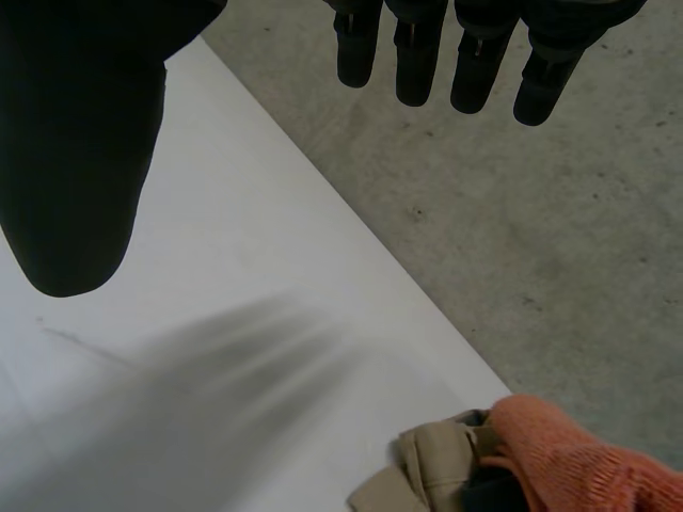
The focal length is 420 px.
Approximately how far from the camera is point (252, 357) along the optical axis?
0.29 metres

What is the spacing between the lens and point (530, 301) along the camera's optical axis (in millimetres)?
591

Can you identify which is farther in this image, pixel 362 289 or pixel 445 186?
pixel 445 186

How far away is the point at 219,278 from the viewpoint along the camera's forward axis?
32.0 centimetres

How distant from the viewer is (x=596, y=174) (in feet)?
1.78

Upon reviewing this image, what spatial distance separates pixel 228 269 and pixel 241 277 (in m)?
0.01

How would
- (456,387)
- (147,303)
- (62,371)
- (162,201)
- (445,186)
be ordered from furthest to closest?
(445,186)
(456,387)
(162,201)
(147,303)
(62,371)

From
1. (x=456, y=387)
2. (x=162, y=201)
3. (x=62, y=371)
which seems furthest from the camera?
(x=456, y=387)

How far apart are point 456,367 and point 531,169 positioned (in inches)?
11.36

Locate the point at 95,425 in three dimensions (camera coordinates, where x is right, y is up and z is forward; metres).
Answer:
(-0.109, -0.078, 0.187)

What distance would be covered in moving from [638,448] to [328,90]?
68.5 centimetres

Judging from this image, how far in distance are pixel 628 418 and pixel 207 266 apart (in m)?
0.58

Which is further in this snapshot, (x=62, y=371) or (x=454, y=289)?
(x=454, y=289)

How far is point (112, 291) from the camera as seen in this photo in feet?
0.80

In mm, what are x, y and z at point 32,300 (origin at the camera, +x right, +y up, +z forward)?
(-153, -24, 208)

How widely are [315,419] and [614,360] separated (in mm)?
467

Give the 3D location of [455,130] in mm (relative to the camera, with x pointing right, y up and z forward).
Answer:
(171, 178, 613)

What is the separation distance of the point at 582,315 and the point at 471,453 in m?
0.38

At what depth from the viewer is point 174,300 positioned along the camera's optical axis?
0.27 metres

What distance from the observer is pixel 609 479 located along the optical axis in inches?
6.08

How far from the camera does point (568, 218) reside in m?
0.56

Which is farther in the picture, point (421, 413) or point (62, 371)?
point (421, 413)

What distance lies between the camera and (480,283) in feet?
2.03
